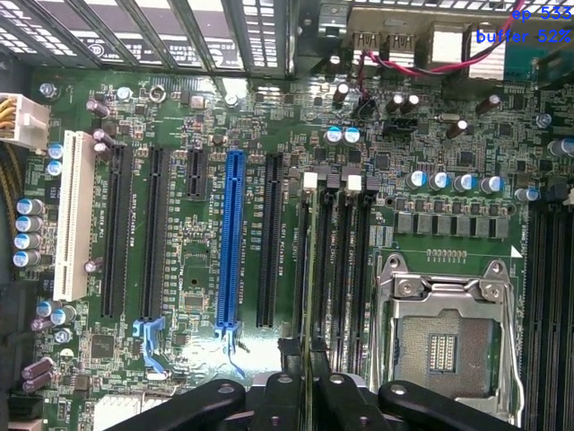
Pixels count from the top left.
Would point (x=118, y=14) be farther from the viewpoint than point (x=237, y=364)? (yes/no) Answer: no
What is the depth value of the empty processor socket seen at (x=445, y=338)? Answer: 0.186 meters
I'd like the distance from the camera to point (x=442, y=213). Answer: 0.189 meters
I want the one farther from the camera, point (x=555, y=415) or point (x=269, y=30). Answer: point (x=555, y=415)
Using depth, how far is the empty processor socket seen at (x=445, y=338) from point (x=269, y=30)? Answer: 0.173 meters
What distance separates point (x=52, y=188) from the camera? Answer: 0.188 meters
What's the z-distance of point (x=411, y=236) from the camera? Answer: 0.190 meters
